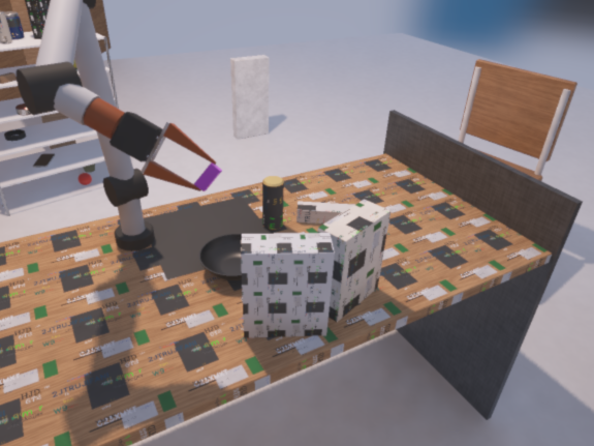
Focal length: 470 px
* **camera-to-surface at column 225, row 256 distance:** 1.107 meters
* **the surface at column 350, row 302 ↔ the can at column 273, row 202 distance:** 0.341 meters
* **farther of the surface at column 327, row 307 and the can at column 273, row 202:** the can at column 273, row 202
